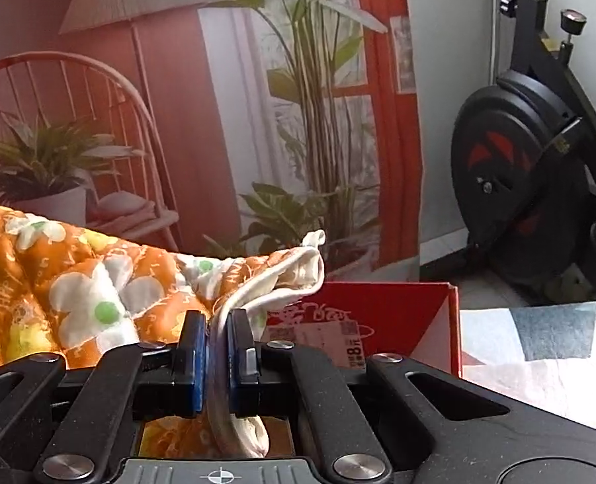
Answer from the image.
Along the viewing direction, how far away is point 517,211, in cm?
106.9 cm
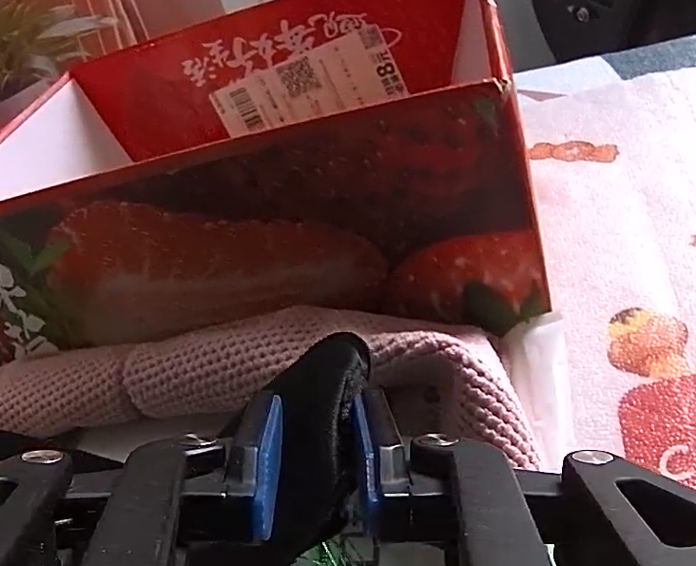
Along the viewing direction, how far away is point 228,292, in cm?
29.6 cm
